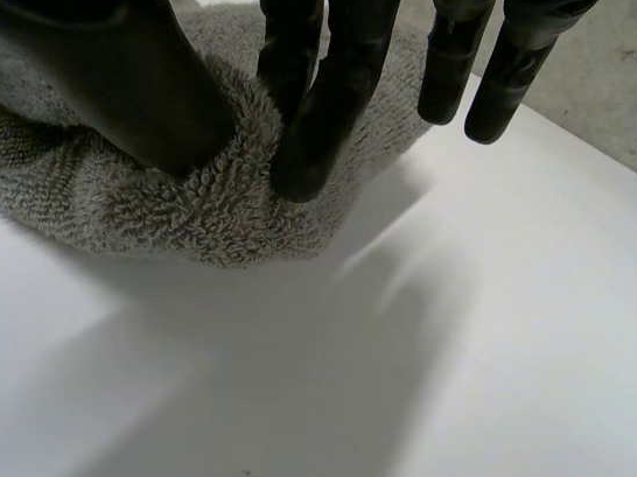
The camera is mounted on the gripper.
nearer the camera? the surface at (588,400) or the surface at (533,237)
Answer in a sentence. -> The closer one is the surface at (588,400).
Which one is closer to the lens, the surface at (548,77) or the surface at (474,214), in this image? Tell me briefly. -> Closer: the surface at (474,214)
depth of the surface at (393,367) relative to the surface at (21,307), how much more
I need it in meters. Tell me briefly. -> by 0.046 m
i need the depth for the surface at (432,309)
I need it in meters. Tell me briefly. -> 0.285 m or so.
